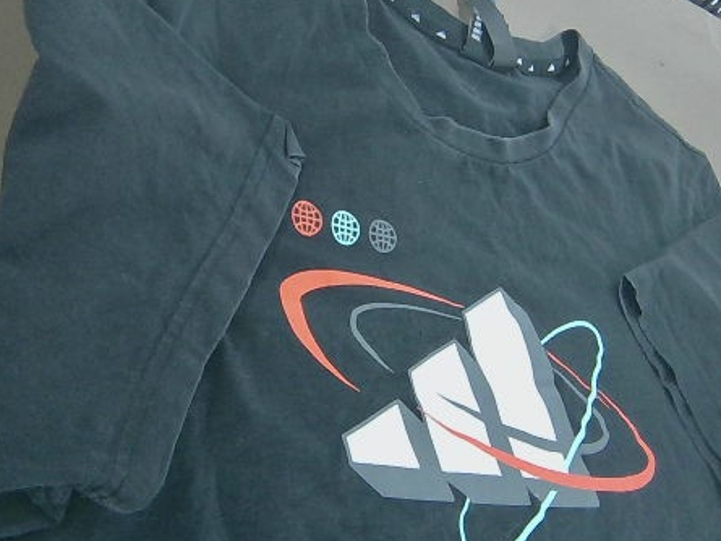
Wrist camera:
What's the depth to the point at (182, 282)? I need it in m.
0.303

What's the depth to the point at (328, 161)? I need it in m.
0.378

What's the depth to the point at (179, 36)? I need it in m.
0.330

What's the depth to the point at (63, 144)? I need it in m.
0.282

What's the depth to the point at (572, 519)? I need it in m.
0.413

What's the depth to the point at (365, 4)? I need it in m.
0.411

